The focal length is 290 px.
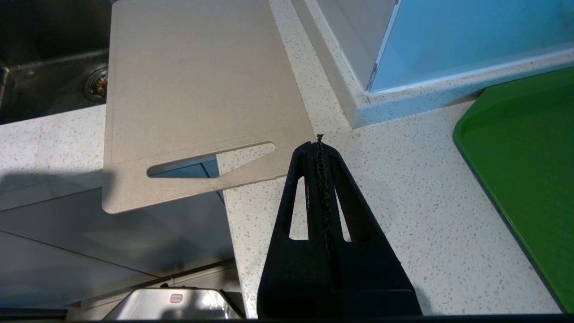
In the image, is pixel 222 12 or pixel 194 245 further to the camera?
pixel 194 245

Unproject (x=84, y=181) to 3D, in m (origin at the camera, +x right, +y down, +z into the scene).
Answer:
(-0.245, 0.023, 0.345)

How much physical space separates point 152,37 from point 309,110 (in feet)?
0.903

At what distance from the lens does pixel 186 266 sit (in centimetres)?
99.8

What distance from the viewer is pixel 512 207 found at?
31.7 centimetres

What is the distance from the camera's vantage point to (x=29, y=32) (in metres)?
0.655

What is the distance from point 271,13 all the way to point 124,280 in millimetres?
913

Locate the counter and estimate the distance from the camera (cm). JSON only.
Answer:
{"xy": [403, 188], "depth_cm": 32.9}

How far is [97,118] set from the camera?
38.2 centimetres

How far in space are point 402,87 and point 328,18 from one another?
133mm

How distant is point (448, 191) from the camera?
32.8 cm

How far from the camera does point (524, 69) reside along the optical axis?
366mm

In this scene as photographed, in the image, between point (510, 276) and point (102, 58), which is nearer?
point (510, 276)

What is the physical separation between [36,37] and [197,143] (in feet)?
2.050

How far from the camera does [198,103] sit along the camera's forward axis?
0.383 m

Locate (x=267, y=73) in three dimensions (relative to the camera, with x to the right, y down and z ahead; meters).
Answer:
(-0.030, -0.125, 0.405)

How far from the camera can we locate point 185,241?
28.49 inches

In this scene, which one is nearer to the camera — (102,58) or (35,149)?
(35,149)

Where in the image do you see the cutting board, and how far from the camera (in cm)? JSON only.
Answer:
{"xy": [193, 98], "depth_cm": 38.8}
